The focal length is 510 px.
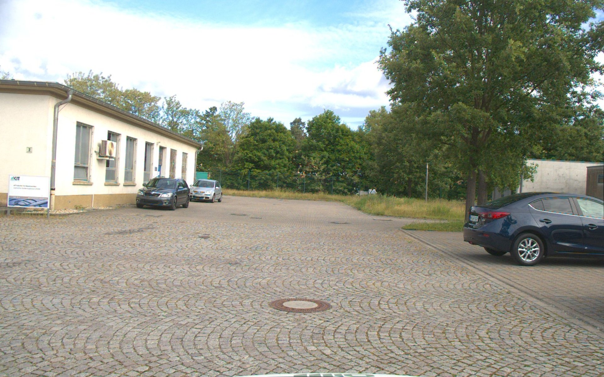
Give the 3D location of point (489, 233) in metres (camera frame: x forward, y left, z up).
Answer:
(10.51, -3.79, -0.95)

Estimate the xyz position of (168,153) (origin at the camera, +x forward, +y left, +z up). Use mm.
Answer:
(32383, 8834, 1935)

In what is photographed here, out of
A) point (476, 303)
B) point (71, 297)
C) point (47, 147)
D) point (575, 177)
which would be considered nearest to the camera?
point (71, 297)

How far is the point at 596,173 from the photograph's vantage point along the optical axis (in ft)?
135

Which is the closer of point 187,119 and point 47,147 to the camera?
point 47,147

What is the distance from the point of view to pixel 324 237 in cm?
1446

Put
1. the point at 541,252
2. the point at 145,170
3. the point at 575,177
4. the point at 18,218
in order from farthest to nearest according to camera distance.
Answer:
the point at 575,177, the point at 145,170, the point at 18,218, the point at 541,252

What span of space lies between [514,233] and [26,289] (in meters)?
8.62

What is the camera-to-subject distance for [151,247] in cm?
1103

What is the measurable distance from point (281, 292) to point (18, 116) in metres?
14.6

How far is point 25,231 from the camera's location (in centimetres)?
1269

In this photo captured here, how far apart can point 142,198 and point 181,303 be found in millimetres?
18023

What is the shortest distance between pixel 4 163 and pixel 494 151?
17.6 metres

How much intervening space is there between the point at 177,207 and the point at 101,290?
63.7 feet

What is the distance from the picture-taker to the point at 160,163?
31886mm

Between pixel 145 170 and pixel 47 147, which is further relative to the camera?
pixel 145 170

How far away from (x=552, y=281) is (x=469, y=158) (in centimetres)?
1078

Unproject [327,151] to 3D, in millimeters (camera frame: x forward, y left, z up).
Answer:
(68599, -2764, 4424)

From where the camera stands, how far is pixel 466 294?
285 inches

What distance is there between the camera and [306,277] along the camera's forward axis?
26.6ft

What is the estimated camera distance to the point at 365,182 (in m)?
66.6

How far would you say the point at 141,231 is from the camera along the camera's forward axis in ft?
45.4
